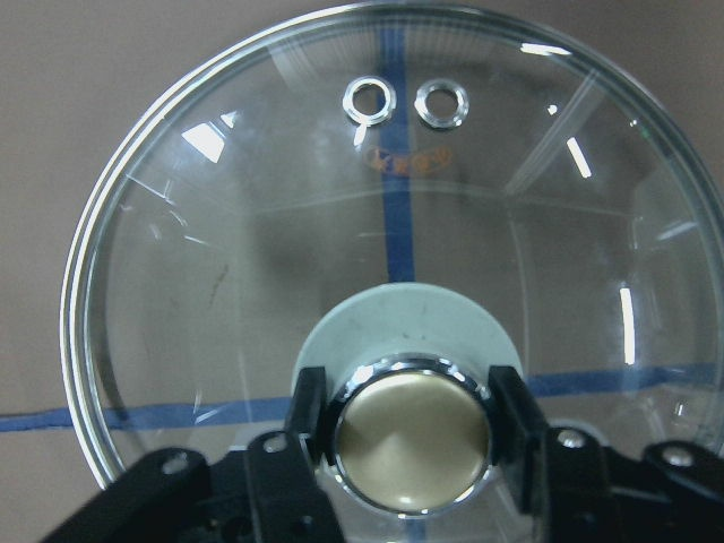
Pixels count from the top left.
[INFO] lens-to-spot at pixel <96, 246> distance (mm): 190
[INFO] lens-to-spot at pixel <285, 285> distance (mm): 196
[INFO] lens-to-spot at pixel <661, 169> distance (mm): 190
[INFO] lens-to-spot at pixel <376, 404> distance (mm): 127
